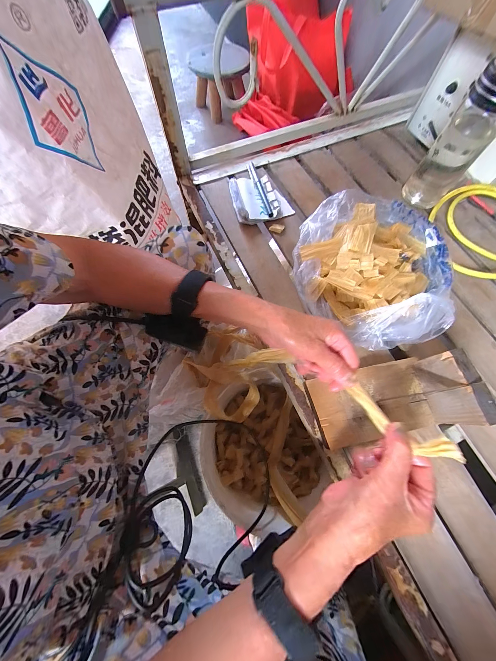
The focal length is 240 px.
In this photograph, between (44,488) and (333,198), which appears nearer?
(44,488)

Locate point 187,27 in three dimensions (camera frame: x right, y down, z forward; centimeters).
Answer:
(-31.1, -155.9, 122.5)

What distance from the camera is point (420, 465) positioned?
224mm

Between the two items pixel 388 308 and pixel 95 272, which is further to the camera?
pixel 388 308

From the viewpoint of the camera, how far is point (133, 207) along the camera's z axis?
1.225ft

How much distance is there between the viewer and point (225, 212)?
0.432 m

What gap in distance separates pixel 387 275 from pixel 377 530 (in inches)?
11.75

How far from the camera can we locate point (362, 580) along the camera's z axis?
0.545 metres

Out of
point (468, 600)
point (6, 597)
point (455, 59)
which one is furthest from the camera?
point (455, 59)

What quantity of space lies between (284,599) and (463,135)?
0.629 metres

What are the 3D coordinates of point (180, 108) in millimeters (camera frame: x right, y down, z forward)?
(-307, -1014, 1086)

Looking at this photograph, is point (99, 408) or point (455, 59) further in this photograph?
point (455, 59)

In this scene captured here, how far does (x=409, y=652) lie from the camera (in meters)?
0.392

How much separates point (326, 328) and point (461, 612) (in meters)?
0.329

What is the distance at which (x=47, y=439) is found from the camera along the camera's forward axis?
21.4 cm

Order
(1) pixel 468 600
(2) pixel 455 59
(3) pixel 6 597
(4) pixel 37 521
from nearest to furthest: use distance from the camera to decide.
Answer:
(3) pixel 6 597 < (4) pixel 37 521 < (1) pixel 468 600 < (2) pixel 455 59

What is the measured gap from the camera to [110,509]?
0.256 meters

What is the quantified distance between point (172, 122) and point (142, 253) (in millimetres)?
283

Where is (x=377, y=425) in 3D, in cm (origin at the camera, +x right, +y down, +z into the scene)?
(12.9, 9.5, 23.8)

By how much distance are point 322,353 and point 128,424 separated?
0.887ft

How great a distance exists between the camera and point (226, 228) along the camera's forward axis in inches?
16.49

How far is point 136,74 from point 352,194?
137.6cm

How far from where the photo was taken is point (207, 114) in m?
1.085
